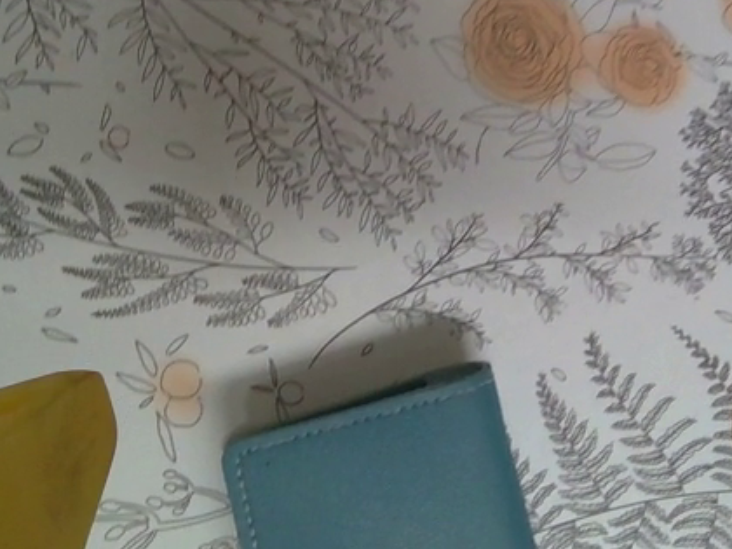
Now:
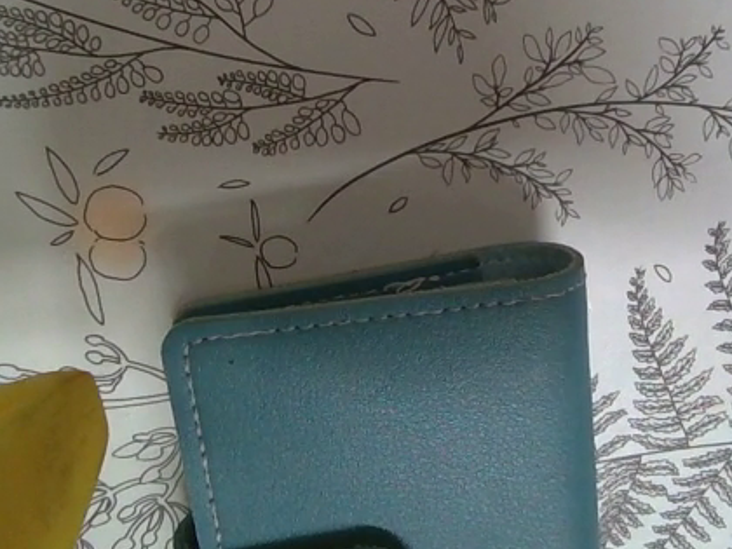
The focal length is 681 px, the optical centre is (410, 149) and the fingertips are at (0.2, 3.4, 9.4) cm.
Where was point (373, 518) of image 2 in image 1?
out of view
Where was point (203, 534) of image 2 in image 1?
out of view
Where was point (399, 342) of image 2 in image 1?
[376, 435]
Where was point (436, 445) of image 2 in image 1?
[411, 508]
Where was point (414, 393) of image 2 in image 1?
[391, 471]
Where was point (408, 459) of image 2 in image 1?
[393, 520]
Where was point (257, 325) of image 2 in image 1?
[282, 435]
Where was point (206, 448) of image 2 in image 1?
[255, 532]
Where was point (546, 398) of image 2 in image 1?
[481, 463]
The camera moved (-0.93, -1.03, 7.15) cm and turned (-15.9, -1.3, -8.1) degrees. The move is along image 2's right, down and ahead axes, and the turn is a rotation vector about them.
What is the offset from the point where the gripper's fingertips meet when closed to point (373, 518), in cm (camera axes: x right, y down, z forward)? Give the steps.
Same point in image 1: out of view, so can't triangulate
Estimated depth: about 11.8 cm
Right of the camera = (x - centre x) * depth / focal length = (373 - 410) * 11.8 / 681 = -0.6 cm
Down from the camera = (y - centre y) * depth / focal length = (518 - 149) * 11.8 / 681 = 6.4 cm
From the fingertips = (right, down, depth) - fingertips = (-0.6, 6.4, 11.8) - (0.2, 3.4, 9.4) = (-0.8, 3.0, 2.4) cm
Would closing now pinch that exact spot? no
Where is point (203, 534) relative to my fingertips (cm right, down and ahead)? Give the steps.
Same point in image 1: out of view, so can't triangulate
Estimated depth: about 11.7 cm
Right of the camera = (x - centre x) * depth / focal length = (203 - 410) * 11.7 / 681 = -3.6 cm
Down from the camera = (y - centre y) * depth / focal length = (534 - 149) * 11.7 / 681 = 6.6 cm
From the fingertips = (right, down, depth) - fingertips = (-3.6, 6.6, 11.7) - (0.2, 3.4, 9.4) = (-3.8, 3.2, 2.3) cm
Would closing now pinch that exact spot? no
